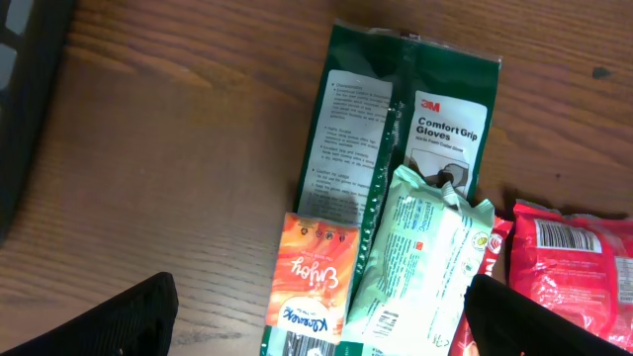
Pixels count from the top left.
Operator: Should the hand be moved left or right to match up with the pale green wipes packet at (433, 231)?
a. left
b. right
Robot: b. right
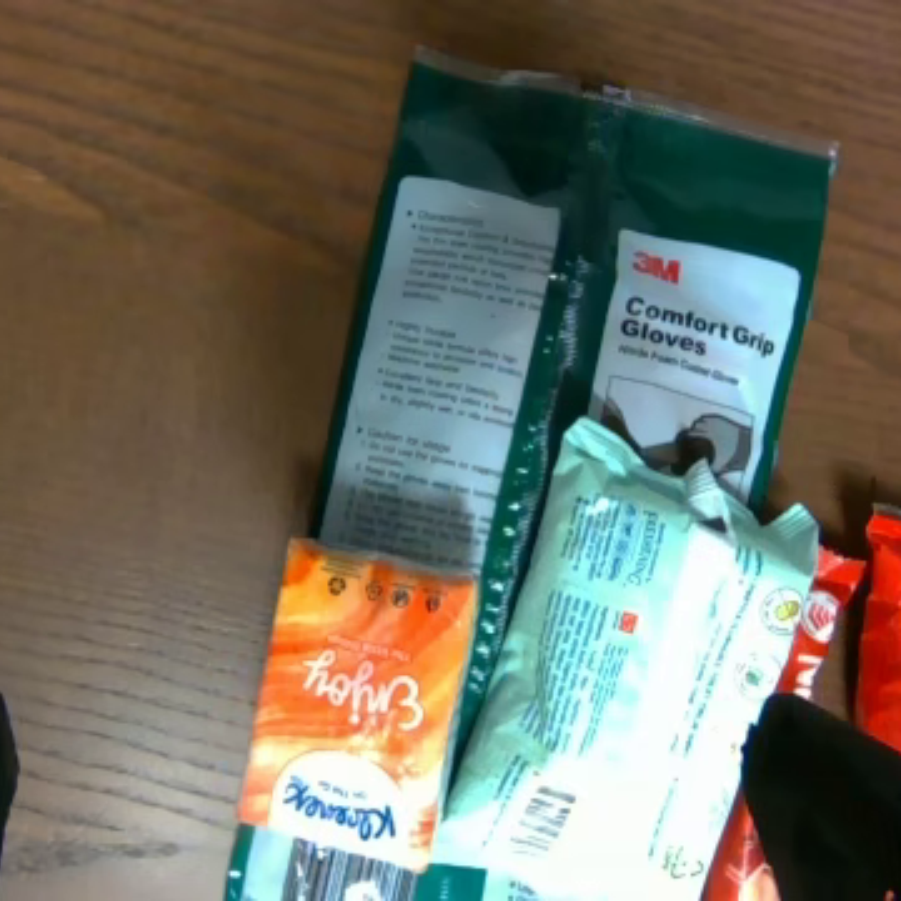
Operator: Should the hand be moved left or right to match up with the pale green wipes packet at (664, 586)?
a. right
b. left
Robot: a. right
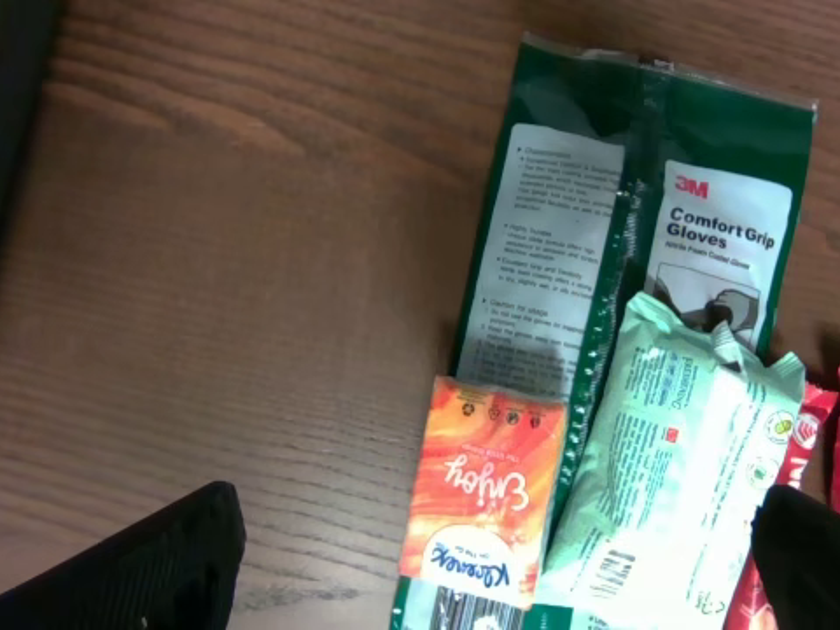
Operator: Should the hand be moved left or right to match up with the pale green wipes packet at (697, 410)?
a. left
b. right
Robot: b. right
